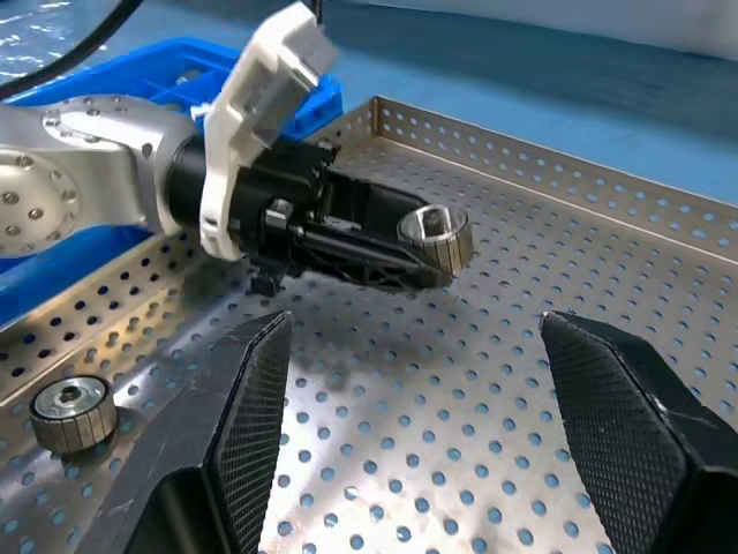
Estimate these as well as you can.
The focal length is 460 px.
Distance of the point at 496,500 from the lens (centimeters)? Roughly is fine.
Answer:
Around 21 centimeters.
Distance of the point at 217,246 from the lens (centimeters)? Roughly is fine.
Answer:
Around 22 centimeters.
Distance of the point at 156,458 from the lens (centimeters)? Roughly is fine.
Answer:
Around 6 centimeters.
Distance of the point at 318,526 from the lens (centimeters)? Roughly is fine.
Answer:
Around 20 centimeters.
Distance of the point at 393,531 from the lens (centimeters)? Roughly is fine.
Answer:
Around 20 centimeters.
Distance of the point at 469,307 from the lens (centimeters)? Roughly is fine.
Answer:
Around 29 centimeters.
